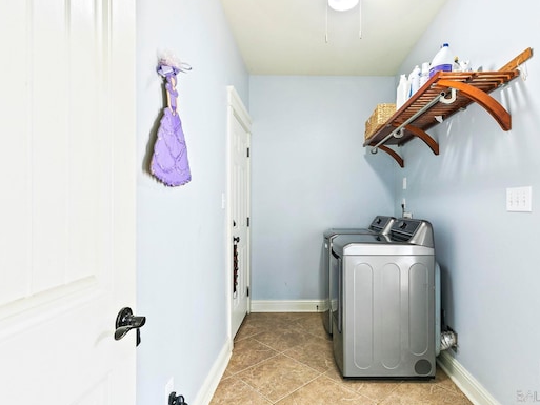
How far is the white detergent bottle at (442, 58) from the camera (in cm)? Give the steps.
Endpoints: (448, 43), (429, 77)
Physical span: about 22.2 cm
Apparent span = sqrt((448 - 429)^2 + (77 - 43)^2) = 39 px
Focal length: about 300 px
Distance from the camera = focal length * physical span / apparent span = 300 * 22.2 / 39 = 170.8 cm
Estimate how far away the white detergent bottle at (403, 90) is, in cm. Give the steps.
Endpoints: (402, 74), (399, 108)
Physical span: about 22.6 cm
Apparent span = sqrt((402 - 399)^2 + (108 - 74)^2) = 34 px
Distance from the camera = focal length * physical span / apparent span = 300 * 22.6 / 34 = 199.4 cm
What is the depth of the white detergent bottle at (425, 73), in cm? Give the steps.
Endpoints: (424, 62), (421, 87)
Physical span: about 14.9 cm
Apparent span = sqrt((424 - 421)^2 + (87 - 62)^2) = 25 px
Distance from the camera = focal length * physical span / apparent span = 300 * 14.9 / 25 = 178.8 cm
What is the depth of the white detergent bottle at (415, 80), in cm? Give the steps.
Endpoints: (417, 66), (408, 98)
Physical span: about 20.4 cm
Apparent span = sqrt((417 - 408)^2 + (98 - 66)^2) = 33 px
Distance from the camera = focal length * physical span / apparent span = 300 * 20.4 / 33 = 185.5 cm
